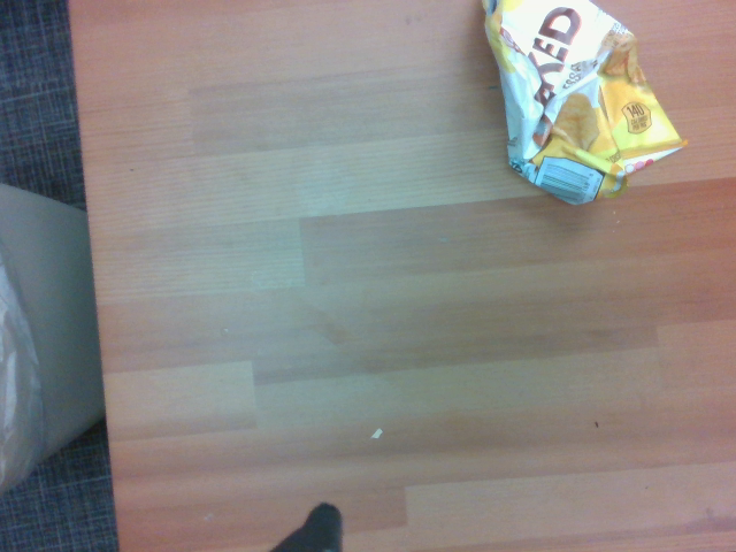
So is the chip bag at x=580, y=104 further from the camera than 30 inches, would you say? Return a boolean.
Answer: False
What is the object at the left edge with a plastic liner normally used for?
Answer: It is normally used for collecting trash.
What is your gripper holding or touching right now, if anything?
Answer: Nothing
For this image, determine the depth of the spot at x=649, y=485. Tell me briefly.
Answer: Its depth is about 18.2 inches.
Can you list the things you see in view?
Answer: Crumpled snack bag, wooden tabletop, lined bin, dark carpet, small white scrap, dark gripper tip
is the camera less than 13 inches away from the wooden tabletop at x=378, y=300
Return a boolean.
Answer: False
